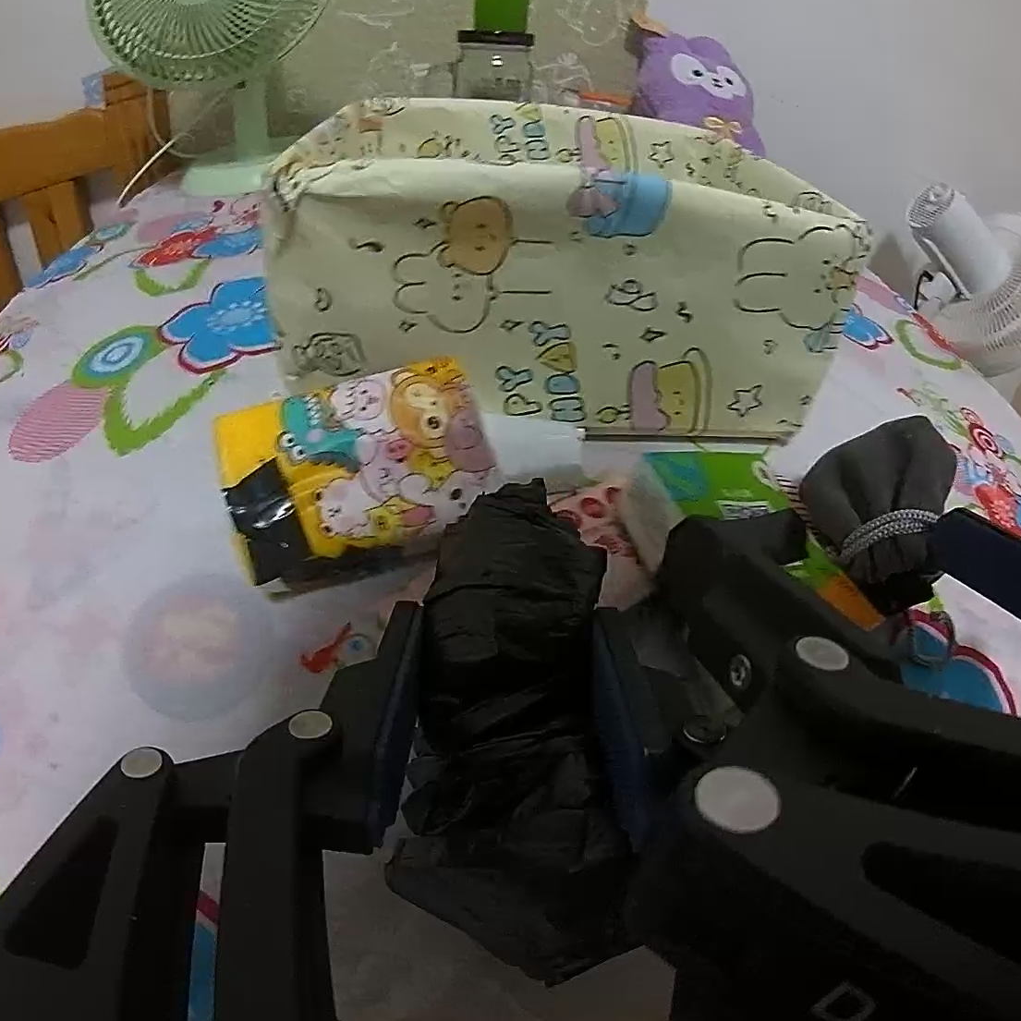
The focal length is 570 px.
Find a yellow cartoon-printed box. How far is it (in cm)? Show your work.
Position in the image: (364, 466)
Edges: (230, 507), (485, 436)
Size in pixels = √((485 − 230)² + (507 − 436)²) = 265 px
Real size ≈ 7.2 cm
Distance from the camera = focal length × real size / size in pixels = 570 × 7.2 / 265 = 15.5 cm
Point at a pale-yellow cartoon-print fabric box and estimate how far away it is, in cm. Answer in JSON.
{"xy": [615, 274], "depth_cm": 16.0}
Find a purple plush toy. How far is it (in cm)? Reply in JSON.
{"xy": [692, 82], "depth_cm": 47.0}
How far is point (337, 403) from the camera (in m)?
0.152
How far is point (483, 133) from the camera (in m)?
0.252
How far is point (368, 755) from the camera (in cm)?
7.1
